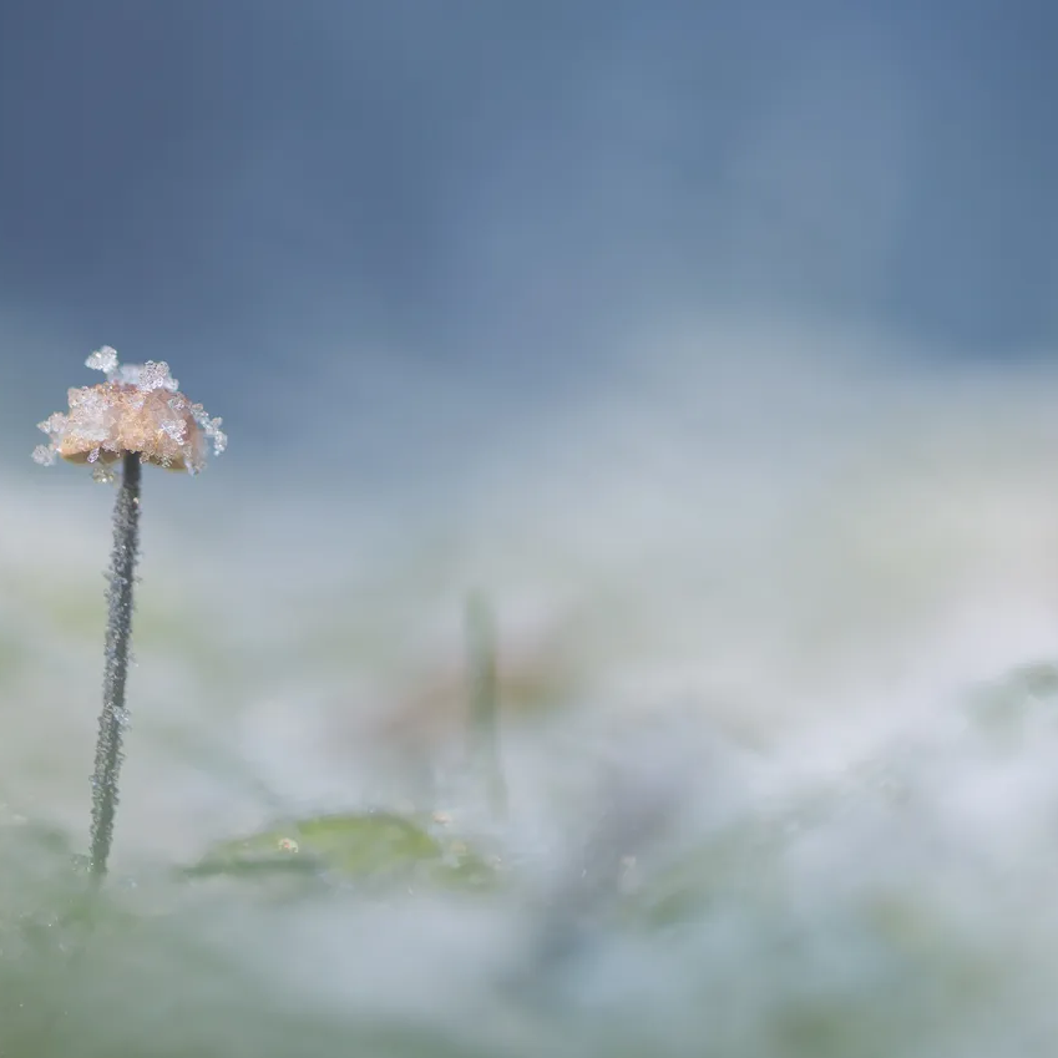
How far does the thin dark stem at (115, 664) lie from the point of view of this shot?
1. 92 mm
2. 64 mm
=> 2
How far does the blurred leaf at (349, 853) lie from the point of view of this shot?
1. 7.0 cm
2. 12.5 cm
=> 1
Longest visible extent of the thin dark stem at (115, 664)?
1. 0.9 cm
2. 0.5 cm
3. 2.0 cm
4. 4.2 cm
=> 3
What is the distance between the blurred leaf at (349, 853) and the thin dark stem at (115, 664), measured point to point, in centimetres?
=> 1.6 cm.
